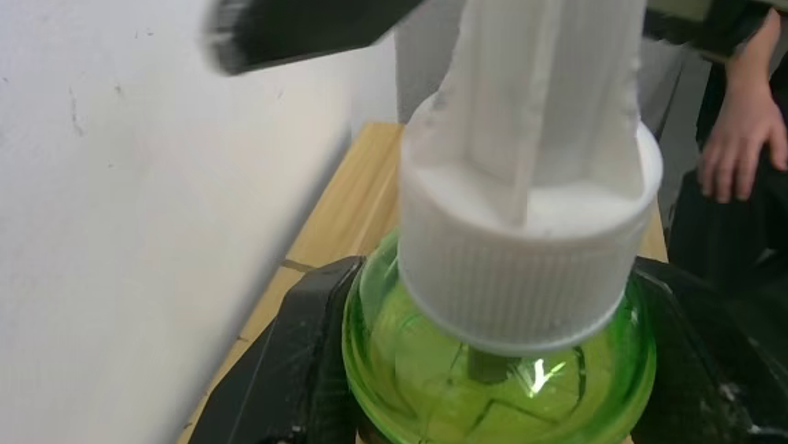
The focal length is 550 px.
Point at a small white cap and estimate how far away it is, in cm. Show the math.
Location: (492, 246)
Opposite edges: (409, 125), (641, 125)
Span in the image = 641 − 409 = 232 px
Actual span ≈ 2.4 cm
Distance from the camera = focal length × actual span / span in the image = 550 × 2.4 / 232 = 5.7 cm
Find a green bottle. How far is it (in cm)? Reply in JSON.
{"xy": [499, 348], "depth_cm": 6.1}
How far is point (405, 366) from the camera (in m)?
0.066
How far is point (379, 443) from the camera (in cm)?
6.8
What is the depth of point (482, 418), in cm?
6.3
